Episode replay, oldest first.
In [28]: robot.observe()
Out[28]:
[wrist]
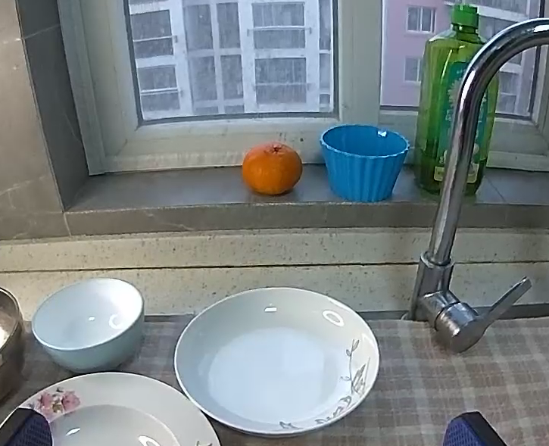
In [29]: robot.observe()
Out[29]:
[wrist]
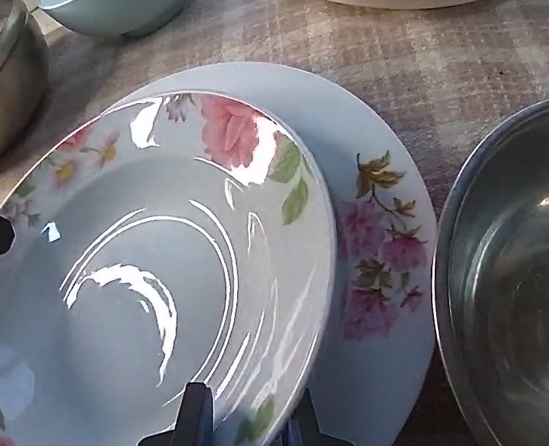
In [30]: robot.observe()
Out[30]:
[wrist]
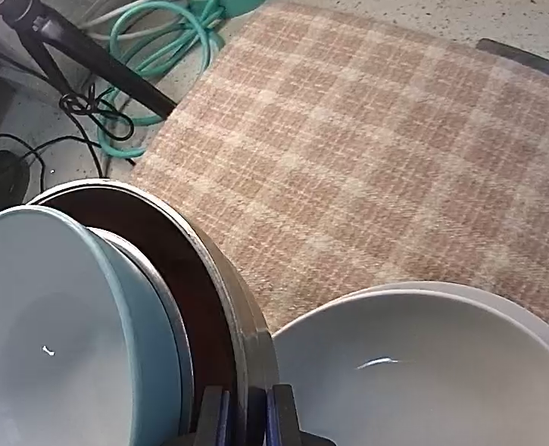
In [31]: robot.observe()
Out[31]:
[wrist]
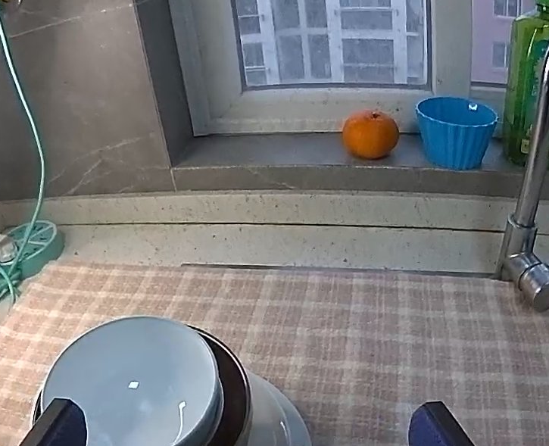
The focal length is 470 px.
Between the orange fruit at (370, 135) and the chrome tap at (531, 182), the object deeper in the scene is the orange fruit.
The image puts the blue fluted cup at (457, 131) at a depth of 0.55 m.
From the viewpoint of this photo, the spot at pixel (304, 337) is 0.44 m away.
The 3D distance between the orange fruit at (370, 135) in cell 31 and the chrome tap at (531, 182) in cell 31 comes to 0.23 m.
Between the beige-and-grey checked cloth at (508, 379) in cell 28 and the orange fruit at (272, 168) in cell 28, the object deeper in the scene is the orange fruit.
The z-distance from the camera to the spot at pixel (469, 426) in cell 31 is 0.33 m.
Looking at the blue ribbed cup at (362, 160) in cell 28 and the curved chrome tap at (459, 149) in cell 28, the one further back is the blue ribbed cup.
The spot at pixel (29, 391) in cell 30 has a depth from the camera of 0.14 m.
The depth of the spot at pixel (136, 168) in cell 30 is 0.34 m.
